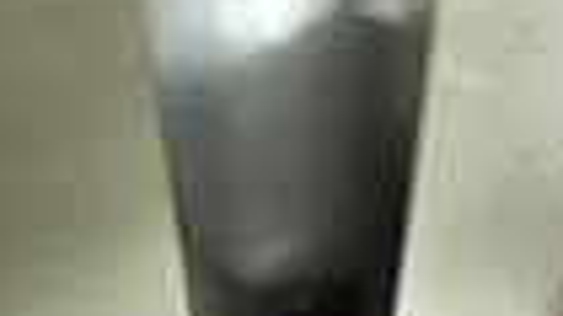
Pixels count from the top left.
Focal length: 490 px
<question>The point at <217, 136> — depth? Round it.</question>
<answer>The camera is 7 centimeters from the point at <217, 136>.</answer>
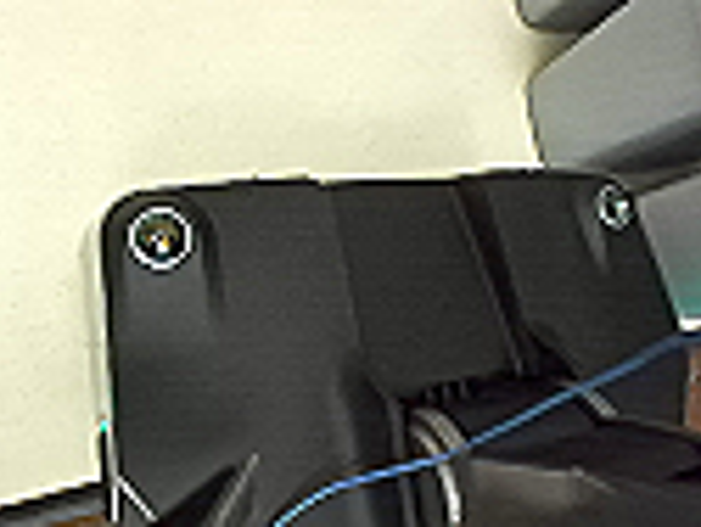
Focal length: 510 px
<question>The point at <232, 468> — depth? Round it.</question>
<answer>The camera is 33 centimeters from the point at <232, 468>.</answer>
